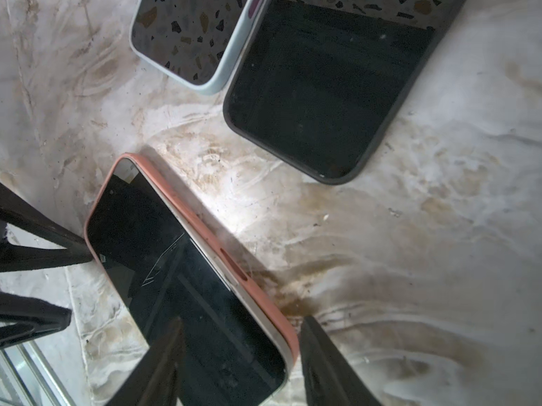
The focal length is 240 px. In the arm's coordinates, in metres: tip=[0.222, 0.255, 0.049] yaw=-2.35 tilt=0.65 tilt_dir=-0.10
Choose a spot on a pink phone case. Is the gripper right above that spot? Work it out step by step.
Pink phone case: at (211, 242)
Where the gripper would land: (258, 307)
Offset right in the picture: about -0.027 m
Offset up in the picture: about 0.026 m
Picture right, in the arm's axes = (cos(yaw), sin(yaw)) = (cos(-2.35), sin(-2.35)) = (-0.703, -0.711)
Picture up, in the arm's axes = (-sin(yaw), cos(yaw)) = (0.711, -0.703)
Move = offset right * picture right + offset up * picture up = -0.027 * (-0.703, -0.711) + 0.026 * (0.711, -0.703) = (0.037, 0.001) m
New position = tip + move = (0.222, 0.255) + (0.037, 0.001) = (0.259, 0.256) m
Length of the move = sqrt(0.037^2 + 0.001^2) = 0.037 m
Lined up (within 0.02 m)? 0.037 >= 0.02, so no
